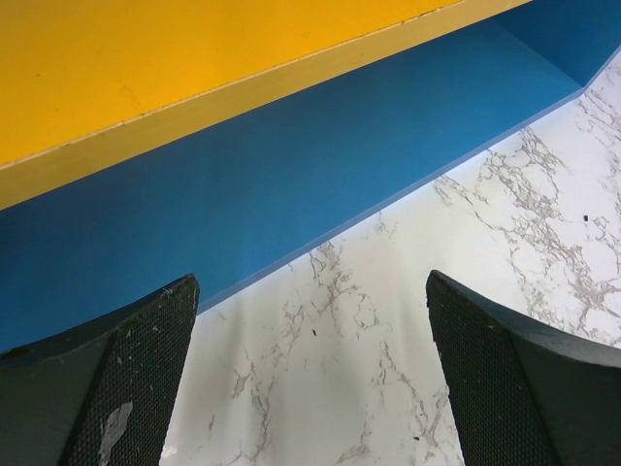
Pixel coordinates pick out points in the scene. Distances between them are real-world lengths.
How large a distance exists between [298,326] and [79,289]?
121 mm

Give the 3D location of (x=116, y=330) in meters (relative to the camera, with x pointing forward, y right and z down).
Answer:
(0.092, -0.048, 0.023)

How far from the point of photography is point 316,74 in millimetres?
119

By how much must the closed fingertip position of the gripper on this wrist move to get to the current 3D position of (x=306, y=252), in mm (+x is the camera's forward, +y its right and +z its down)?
(90, -5, -7)

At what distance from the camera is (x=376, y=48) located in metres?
0.127

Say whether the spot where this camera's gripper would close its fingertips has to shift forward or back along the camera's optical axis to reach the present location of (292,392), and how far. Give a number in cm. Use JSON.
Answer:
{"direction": "forward", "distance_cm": 4.9}

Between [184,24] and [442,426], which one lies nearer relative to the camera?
[184,24]

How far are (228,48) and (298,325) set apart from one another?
150 millimetres

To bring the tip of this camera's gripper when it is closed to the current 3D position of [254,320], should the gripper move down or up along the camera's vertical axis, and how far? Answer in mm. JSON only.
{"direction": "down", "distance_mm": 30}

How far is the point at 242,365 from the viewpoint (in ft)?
0.664

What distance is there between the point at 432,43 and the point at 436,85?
0.189 feet

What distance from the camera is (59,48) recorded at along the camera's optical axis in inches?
4.12

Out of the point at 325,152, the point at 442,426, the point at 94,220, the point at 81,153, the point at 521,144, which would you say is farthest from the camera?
the point at 521,144

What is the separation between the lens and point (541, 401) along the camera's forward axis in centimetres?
7.5

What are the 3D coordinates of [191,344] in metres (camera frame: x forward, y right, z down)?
(0.206, -0.068, 0.060)

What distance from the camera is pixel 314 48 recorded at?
114mm

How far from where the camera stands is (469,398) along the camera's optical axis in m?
0.111

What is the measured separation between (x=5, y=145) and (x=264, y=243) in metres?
0.149

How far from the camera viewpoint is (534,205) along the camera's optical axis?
0.896 ft

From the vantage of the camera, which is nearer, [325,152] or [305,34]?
[305,34]

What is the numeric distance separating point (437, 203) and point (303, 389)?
154mm

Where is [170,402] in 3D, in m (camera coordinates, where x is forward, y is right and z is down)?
(0.121, -0.047, 0.054)

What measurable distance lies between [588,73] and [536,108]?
6.0 cm

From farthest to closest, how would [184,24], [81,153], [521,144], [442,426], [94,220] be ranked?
[521,144] > [94,220] > [442,426] > [184,24] > [81,153]

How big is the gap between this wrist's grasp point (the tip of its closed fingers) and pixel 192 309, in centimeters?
4.6

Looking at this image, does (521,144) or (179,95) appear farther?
(521,144)

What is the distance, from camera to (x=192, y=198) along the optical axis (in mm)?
239
